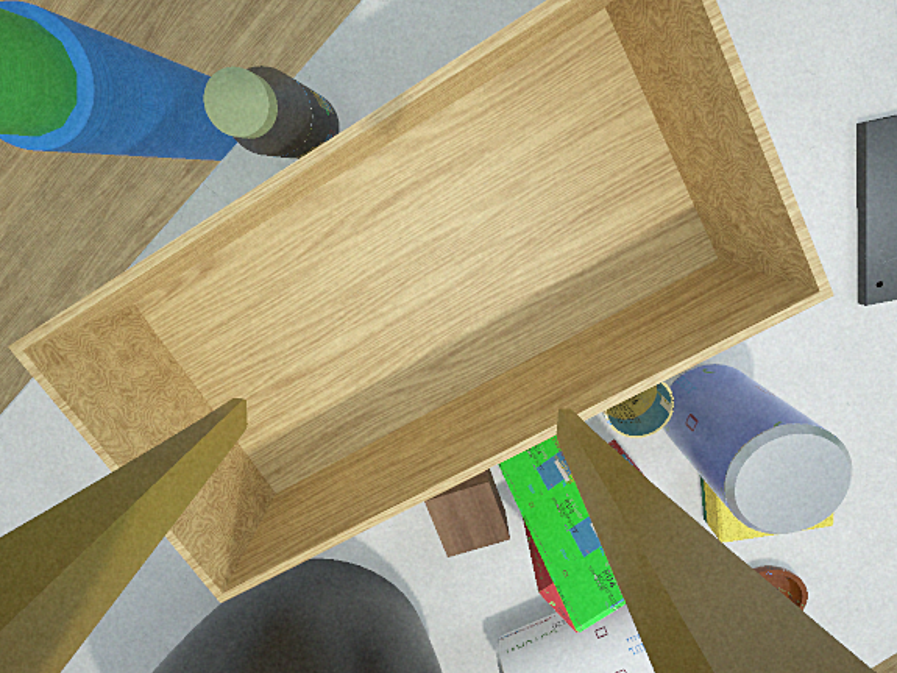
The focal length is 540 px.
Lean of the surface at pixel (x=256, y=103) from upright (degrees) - 90°
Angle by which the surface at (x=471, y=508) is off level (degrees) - 0°
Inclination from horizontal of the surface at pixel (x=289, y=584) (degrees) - 73°
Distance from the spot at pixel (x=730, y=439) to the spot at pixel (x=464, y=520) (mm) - 196 millimetres
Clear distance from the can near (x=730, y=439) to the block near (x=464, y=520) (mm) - 140 millimetres
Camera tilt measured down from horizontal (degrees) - 73°
